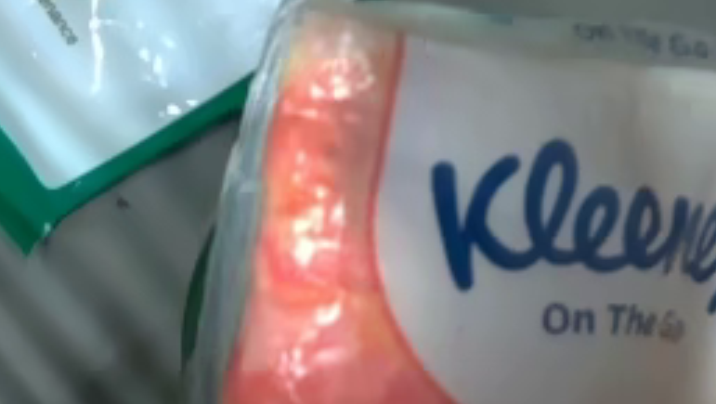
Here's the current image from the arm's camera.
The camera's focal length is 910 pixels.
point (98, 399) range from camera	0.176 m
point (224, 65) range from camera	0.150 m
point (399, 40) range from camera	0.061 m
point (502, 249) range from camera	0.063 m
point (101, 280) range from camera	0.170 m
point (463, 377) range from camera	0.064 m
